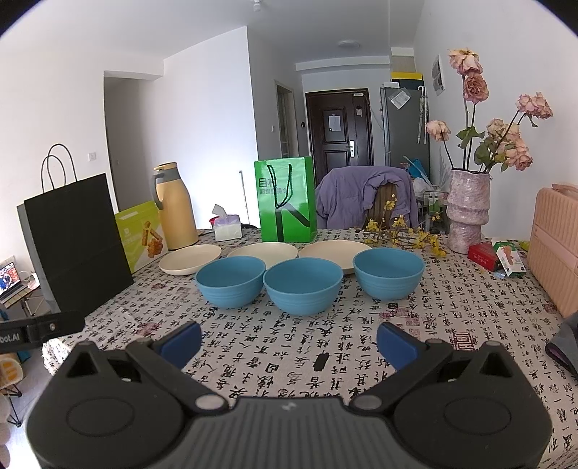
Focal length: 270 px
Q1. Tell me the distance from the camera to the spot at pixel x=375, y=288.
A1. 0.49 m.

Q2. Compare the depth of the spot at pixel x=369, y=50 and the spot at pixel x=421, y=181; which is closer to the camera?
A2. The spot at pixel x=421, y=181.

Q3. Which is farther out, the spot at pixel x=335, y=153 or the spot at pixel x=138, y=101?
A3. The spot at pixel x=335, y=153.

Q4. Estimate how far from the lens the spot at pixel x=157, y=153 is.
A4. 3.49 m.

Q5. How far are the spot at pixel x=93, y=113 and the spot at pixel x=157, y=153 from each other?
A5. 1.43 m.

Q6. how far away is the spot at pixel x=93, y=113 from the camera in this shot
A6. 2.08 m.

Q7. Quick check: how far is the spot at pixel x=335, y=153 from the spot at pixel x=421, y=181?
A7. 3.16 m.

